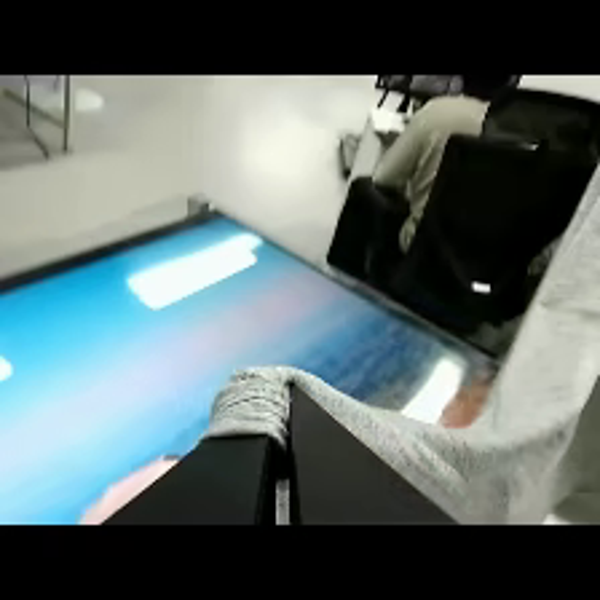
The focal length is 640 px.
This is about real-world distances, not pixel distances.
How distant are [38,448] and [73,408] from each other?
89 millimetres

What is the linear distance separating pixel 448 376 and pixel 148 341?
1.852ft

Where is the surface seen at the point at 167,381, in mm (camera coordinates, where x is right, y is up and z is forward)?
(-184, -117, 1054)

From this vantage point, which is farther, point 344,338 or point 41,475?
point 344,338

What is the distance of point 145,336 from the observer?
1.14m

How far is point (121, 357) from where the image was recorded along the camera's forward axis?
1078 mm

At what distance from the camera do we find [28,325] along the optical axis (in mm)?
1094

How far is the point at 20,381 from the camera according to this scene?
3.236ft

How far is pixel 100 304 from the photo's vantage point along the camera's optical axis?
1183mm

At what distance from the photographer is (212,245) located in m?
1.44

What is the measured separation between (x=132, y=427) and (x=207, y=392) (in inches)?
5.66

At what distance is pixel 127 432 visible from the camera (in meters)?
0.95

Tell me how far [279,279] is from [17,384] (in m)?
0.59

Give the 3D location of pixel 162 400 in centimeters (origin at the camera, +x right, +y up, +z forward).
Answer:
(-18.6, -14.3, 101.6)

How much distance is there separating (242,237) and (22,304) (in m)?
0.54

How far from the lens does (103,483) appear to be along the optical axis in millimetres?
866

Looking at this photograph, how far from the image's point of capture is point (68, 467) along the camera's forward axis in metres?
0.88

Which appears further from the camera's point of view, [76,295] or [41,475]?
[76,295]

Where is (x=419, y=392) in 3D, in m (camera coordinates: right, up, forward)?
(0.253, -0.150, 1.167)

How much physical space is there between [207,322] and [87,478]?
1.350 feet
